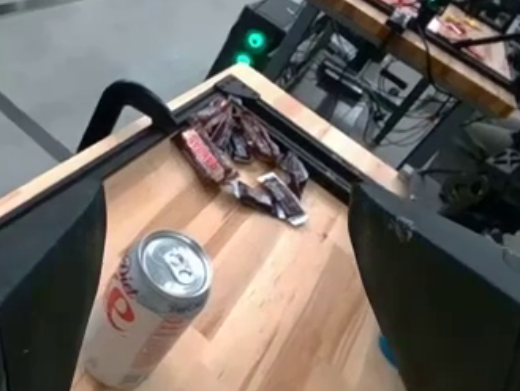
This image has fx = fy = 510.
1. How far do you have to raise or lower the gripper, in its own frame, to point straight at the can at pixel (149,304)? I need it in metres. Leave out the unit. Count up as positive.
-0.168
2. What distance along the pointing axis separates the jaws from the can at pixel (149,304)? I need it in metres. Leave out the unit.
0.172
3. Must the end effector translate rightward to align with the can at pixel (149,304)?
nope
